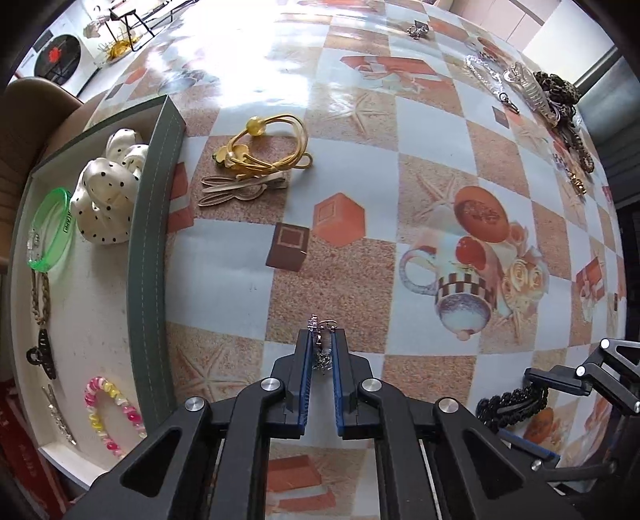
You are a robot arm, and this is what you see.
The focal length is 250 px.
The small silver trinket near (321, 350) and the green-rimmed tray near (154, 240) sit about 11.3 centimeters from each other.
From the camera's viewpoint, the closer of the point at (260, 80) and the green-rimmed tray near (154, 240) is the green-rimmed tray near (154, 240).
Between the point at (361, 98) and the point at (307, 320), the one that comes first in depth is the point at (307, 320).
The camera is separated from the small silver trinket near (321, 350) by 12.6 centimeters.
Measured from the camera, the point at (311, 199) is 13.8 centimeters away.
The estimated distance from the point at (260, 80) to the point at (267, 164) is 10.0 centimeters.
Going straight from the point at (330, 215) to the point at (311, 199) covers 1.4 centimeters.
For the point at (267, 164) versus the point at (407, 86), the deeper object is the point at (407, 86).
